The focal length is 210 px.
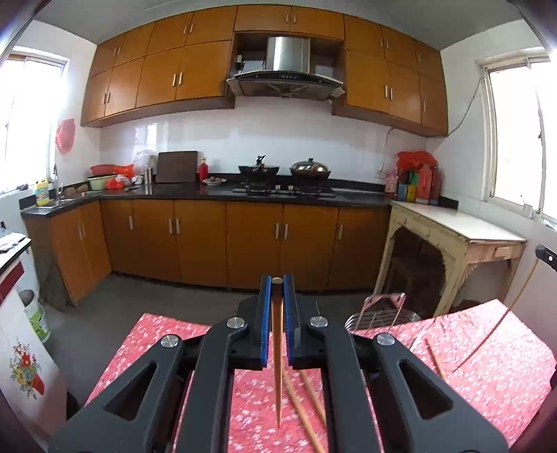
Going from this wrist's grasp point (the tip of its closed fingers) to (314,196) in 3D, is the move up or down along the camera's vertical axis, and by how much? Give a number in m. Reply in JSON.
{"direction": "up", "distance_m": 0.238}

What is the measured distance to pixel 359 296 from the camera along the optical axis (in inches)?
62.80

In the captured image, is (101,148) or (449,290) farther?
(101,148)

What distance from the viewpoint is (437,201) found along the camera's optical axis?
5.252 ft

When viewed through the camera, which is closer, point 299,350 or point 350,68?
point 299,350

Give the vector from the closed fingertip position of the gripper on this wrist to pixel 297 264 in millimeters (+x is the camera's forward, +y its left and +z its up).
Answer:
(1381, -142, -236)

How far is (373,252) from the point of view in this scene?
1.505 m

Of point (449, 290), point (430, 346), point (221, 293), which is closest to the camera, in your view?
point (430, 346)

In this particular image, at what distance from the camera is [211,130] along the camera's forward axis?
174.3 cm

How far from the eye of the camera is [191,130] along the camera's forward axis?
1.734 meters

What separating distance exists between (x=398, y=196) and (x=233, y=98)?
172.8 centimetres

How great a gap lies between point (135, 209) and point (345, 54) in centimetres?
201.5

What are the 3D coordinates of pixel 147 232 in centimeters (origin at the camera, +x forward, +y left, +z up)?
(140.1, 98.0, -5.0)

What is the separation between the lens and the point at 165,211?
1355 millimetres

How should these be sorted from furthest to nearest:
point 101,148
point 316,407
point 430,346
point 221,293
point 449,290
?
point 101,148 > point 221,293 > point 449,290 > point 430,346 > point 316,407

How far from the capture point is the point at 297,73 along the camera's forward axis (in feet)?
4.001

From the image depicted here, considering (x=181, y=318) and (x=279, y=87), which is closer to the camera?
(x=181, y=318)

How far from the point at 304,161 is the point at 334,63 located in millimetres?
1058

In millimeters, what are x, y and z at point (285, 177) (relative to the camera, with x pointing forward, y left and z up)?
(1759, -64, 402)

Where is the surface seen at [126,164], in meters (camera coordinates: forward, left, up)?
(1.776, 1.586, 0.641)

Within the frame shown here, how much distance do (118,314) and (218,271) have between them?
832 millimetres

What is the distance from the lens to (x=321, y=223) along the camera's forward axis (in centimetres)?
142.3

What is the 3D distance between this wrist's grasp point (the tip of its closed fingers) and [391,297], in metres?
0.285

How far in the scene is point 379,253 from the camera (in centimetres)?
151.1

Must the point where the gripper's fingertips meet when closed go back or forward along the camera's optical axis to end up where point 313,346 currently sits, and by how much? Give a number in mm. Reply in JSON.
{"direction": "back", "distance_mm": 63}

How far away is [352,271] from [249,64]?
79.50 inches

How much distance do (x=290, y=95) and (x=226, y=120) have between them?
23.90 inches
